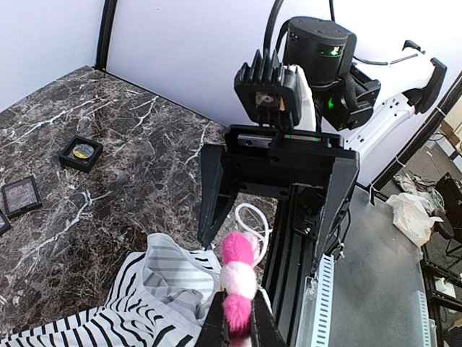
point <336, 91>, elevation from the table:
309 mm.
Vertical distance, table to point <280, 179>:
237 mm.
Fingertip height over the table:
274 mm.
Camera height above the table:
370 mm.
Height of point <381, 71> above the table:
353 mm.
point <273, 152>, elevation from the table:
268 mm.
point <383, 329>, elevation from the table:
0 mm.
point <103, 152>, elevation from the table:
0 mm.
